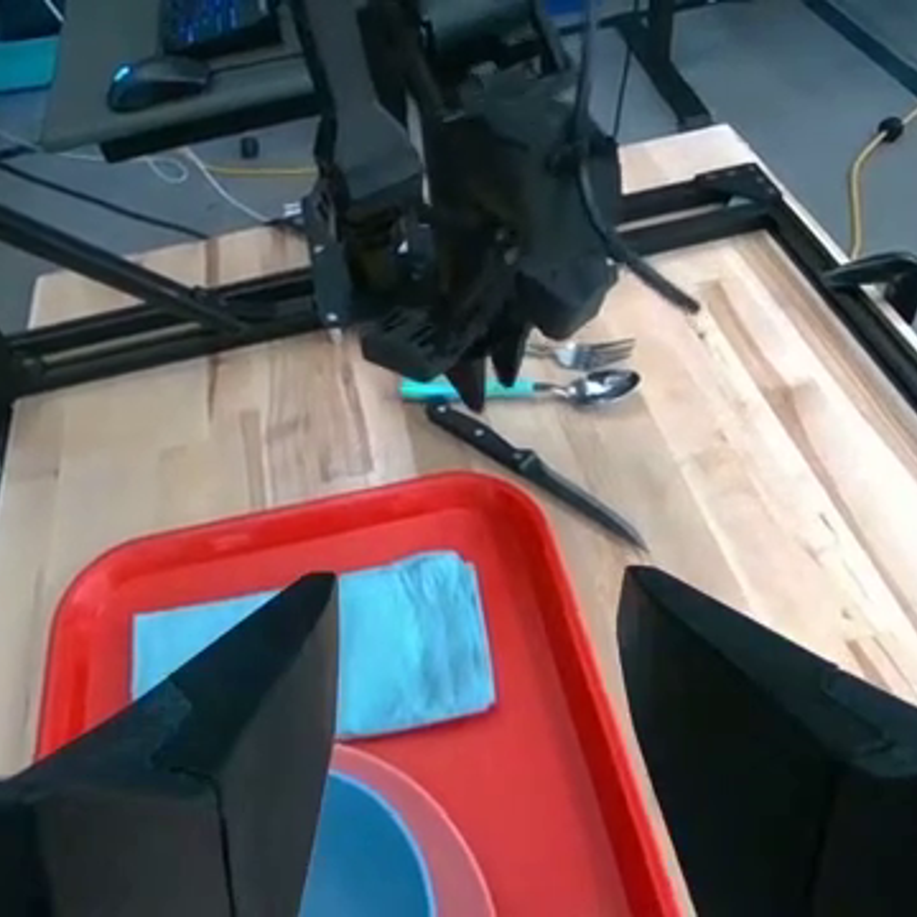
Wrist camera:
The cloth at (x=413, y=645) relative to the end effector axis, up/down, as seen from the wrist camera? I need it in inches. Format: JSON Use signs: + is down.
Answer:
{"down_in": 9.7}
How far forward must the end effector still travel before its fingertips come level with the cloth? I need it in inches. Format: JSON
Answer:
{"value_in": 14.2}
